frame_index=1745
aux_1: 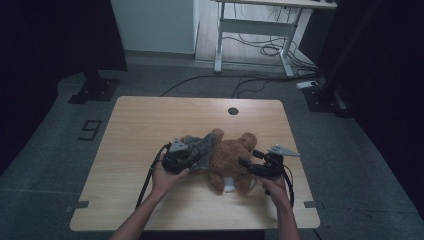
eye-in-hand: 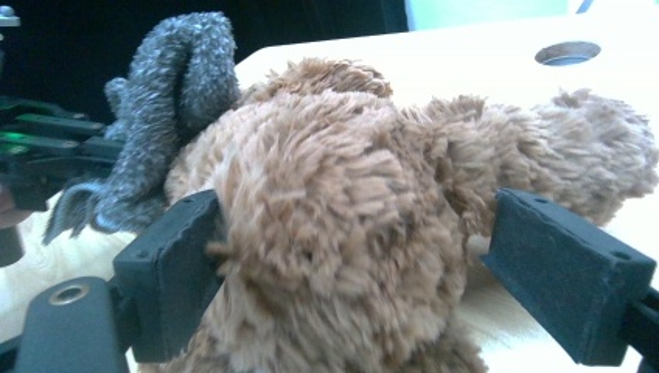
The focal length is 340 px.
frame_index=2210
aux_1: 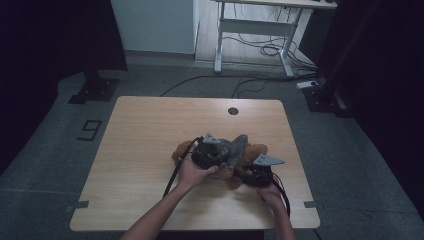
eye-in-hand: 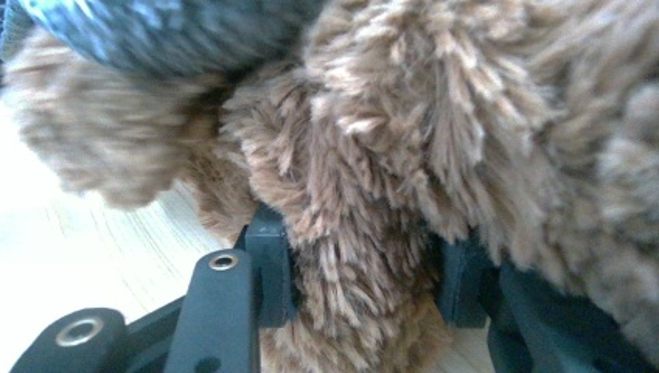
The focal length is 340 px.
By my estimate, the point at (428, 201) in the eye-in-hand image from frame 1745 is 9 centimeters from the camera.
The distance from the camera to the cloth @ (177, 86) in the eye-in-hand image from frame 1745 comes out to 17 centimeters.
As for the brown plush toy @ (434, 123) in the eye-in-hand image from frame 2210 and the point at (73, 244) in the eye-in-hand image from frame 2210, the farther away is the point at (73, 244) in the eye-in-hand image from frame 2210.
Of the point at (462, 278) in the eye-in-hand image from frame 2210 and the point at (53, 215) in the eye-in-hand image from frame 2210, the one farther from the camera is the point at (53, 215) in the eye-in-hand image from frame 2210.
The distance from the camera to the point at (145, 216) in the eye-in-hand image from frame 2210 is 21 centimeters.
